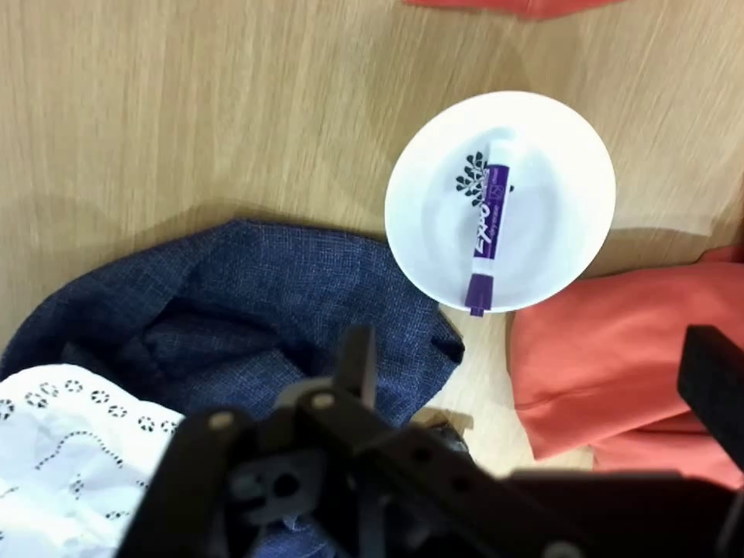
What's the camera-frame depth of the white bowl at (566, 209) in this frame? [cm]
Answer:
I'd estimate 39.3 cm.
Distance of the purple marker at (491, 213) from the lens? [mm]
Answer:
Somewhere near 366 mm.
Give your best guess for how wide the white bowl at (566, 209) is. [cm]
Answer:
Just about 14.5 cm.
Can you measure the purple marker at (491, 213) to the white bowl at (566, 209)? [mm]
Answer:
Around 61 mm.
